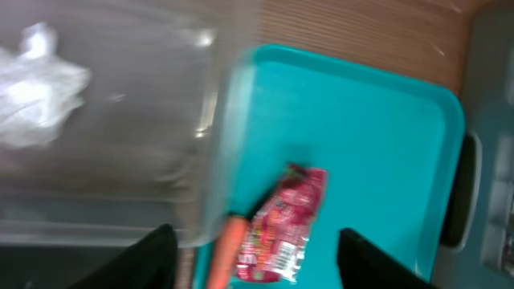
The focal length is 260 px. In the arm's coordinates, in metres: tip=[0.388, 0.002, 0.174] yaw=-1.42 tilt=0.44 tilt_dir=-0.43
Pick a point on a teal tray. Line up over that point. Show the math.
Teal tray: pixel (329, 113)
Going straight down, the gripper lands at: (213, 162)
Offset right in the image ≈ 0.131 m
Offset up in the image ≈ 0.053 m
Image right, in the arm's axes = (cos(yaw), sin(yaw)) = (cos(-1.42), sin(-1.42)) = (0.150, -0.989)
Image up, in the arm's axes = (-sin(yaw), cos(yaw)) = (0.989, 0.150)
Move = offset right × image right + offset up × image up = 0.131 × (0.150, -0.989) + 0.053 × (0.989, 0.150) = (0.072, -0.122) m
Target = tip + move = (0.388, 0.002) + (0.072, -0.122) = (0.460, -0.120) m
Distance to move = √(0.072² + (-0.122)²) = 0.142 m
Lined up to begin with (within 0.02 m)? 0.142 ≥ 0.02, so no
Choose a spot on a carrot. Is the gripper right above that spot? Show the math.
Carrot: pixel (230, 239)
Going straight down, the gripper lands at: (213, 162)
Offset right in the image ≈ 0.015 m
Offset up in the image ≈ -0.072 m
Image right, in the arm's axes = (cos(yaw), sin(yaw)) = (cos(-1.42), sin(-1.42)) = (0.150, -0.989)
Image up, in the arm's axes = (-sin(yaw), cos(yaw)) = (0.989, 0.150)
Move = offset right × image right + offset up × image up = 0.015 × (0.150, -0.989) + (-0.072) × (0.989, 0.150) = (-0.069, -0.026) m
Target = tip + move = (0.388, 0.002) + (-0.069, -0.026) = (0.319, -0.024) m
Distance to move = √((-0.069)² + (-0.026)²) = 0.074 m
Lined up (within 0.02 m)? 0.074 ≥ 0.02, so no
